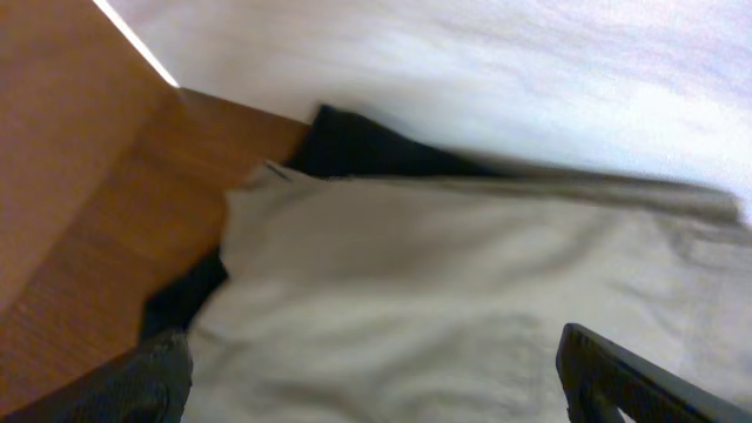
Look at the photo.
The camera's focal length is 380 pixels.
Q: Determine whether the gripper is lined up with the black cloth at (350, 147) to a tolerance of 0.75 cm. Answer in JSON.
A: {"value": false}
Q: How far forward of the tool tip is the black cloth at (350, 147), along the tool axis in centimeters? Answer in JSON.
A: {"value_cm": 17.5}
